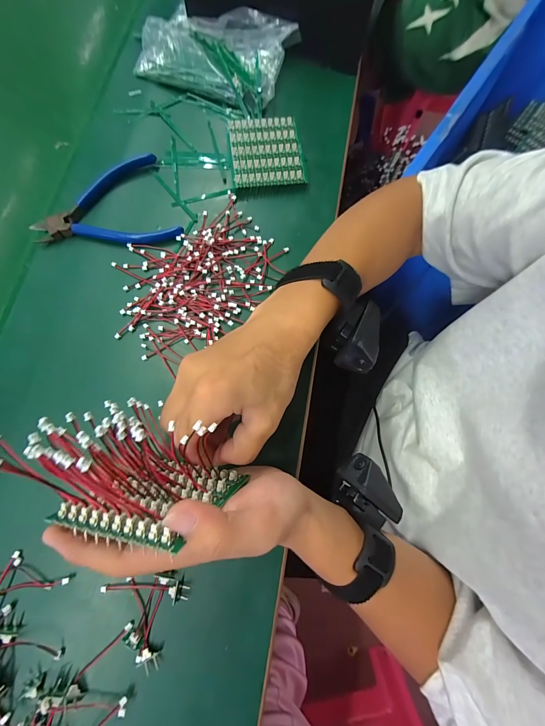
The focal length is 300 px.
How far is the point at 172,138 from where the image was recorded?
0.349 metres

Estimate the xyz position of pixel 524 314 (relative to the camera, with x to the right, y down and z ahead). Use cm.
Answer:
(20.5, -3.9, 24.4)

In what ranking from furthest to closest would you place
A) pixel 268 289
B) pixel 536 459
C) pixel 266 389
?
1. pixel 268 289
2. pixel 536 459
3. pixel 266 389

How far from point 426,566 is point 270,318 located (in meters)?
0.288

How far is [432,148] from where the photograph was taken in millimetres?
406

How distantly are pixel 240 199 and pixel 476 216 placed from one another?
230 mm

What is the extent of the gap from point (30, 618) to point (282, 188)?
1.481 ft

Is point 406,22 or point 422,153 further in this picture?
point 406,22

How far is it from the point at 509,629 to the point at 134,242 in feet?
1.389

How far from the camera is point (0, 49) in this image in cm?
70.0

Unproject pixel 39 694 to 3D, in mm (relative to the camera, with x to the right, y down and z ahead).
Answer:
(-168, 239, 217)

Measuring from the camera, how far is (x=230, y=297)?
0.299m

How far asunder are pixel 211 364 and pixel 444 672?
25.7 cm

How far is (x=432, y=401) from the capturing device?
0.333 m

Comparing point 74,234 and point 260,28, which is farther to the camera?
point 260,28

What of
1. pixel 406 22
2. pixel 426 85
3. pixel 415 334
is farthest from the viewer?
pixel 426 85

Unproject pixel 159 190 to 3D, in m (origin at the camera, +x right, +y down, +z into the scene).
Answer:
(-0.125, -0.190, 0.331)

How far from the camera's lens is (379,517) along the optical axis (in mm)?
249

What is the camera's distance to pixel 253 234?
32.0 cm

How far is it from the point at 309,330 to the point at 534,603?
0.756 ft

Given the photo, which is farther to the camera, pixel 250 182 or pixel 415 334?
pixel 415 334

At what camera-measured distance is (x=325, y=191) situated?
33.7 centimetres

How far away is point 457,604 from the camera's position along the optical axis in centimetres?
23.2
